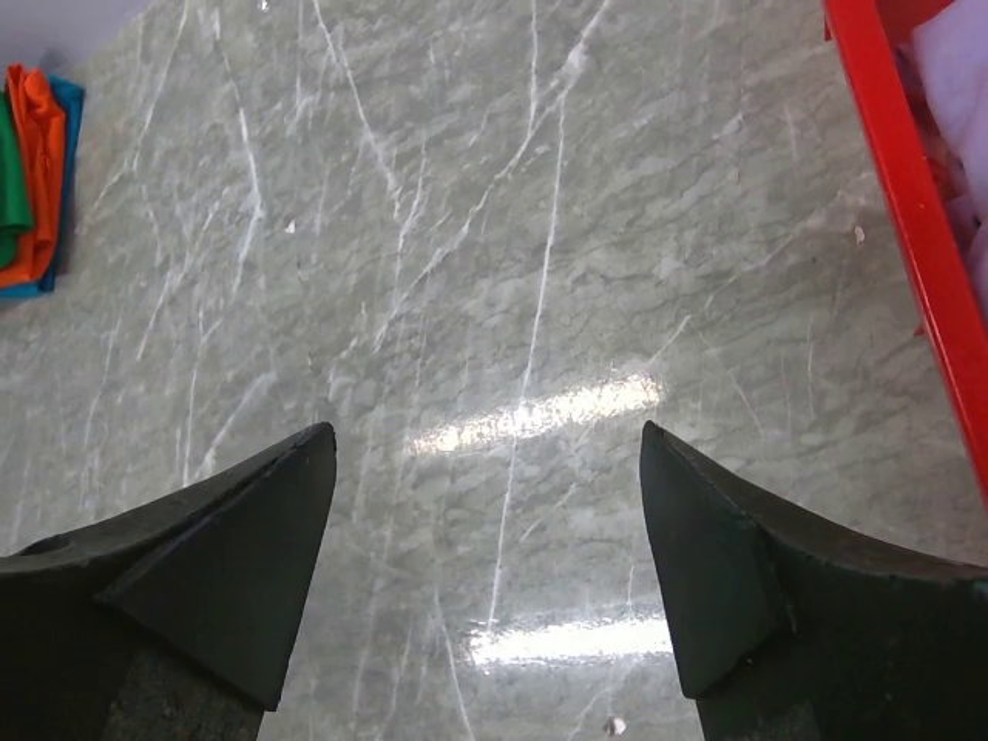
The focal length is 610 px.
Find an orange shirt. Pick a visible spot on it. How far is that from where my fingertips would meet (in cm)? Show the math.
Where the fingertips would meet: at (484, 443), depth ≈ 14.9 cm
Orange shirt: at (39, 119), depth ≈ 57.8 cm
Ahead = object depth - fingertip depth = 57.8 - 14.9 = 42.9 cm
Right of the fingertips ≈ -44.4 cm
Down from the fingertips ≈ -25.7 cm
Total distance = sqrt(ahead^2 + right^2 + down^2) = sqrt(42.9^2 + (-44.4)^2 + (-25.7)^2) = 66.9 cm
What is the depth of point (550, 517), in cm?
33.0
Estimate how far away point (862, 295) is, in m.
0.27
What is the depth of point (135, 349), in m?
0.52
